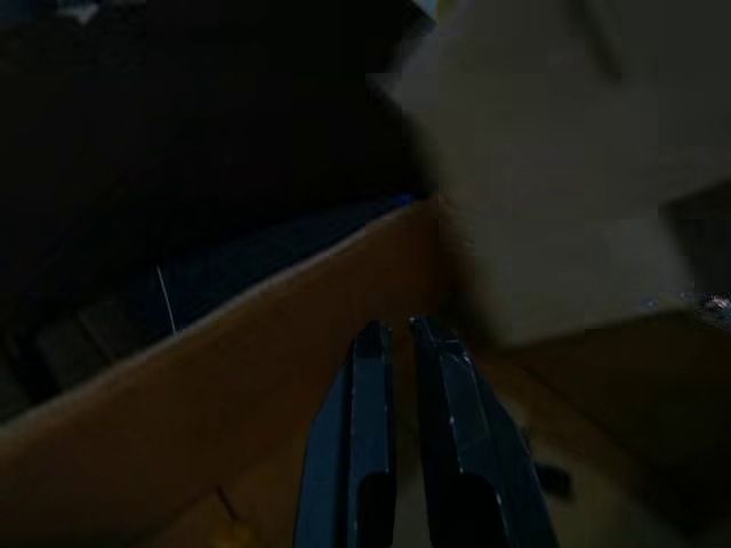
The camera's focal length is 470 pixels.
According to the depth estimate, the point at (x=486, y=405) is 0.076 m from the camera.
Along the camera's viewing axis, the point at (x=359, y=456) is 0.068 m out.
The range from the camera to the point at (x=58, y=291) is 0.326 m.
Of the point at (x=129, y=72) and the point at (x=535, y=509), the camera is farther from the point at (x=129, y=72).
